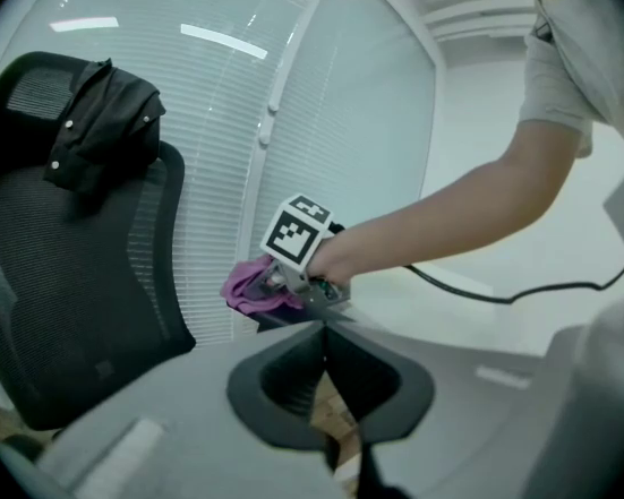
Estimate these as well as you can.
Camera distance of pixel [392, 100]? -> About 66.7 cm.
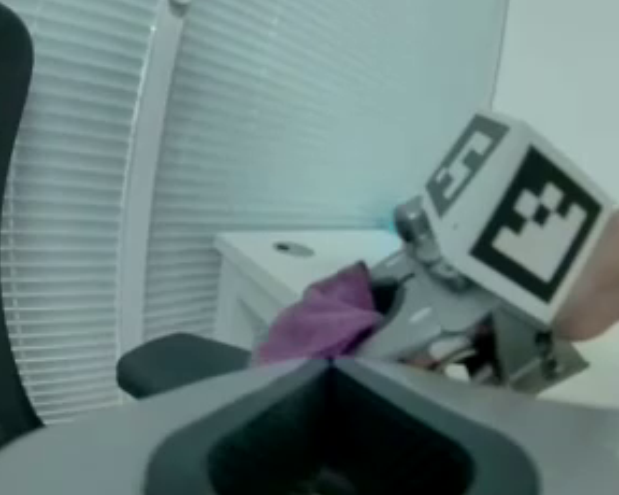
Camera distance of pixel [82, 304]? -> About 45.0 cm.
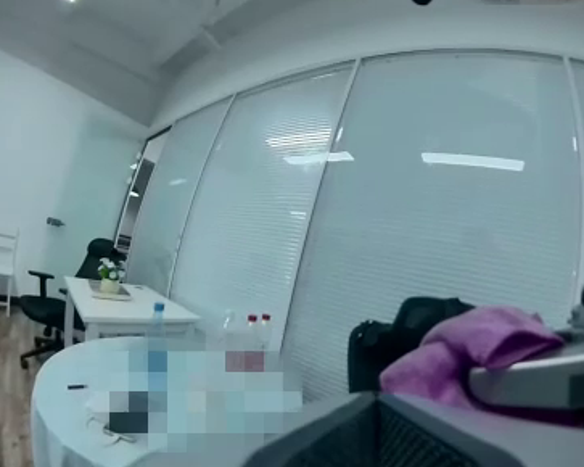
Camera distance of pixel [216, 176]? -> About 183.6 cm.
